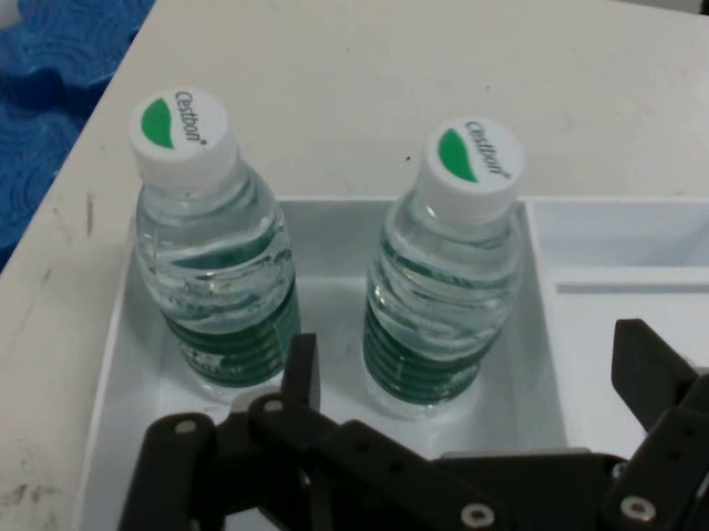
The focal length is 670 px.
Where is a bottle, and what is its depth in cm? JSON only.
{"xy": [444, 270], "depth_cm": 23.5}
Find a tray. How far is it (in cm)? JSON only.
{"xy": [592, 240], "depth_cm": 36.4}
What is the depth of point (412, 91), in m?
0.483
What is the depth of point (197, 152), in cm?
20.3
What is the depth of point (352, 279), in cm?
39.5
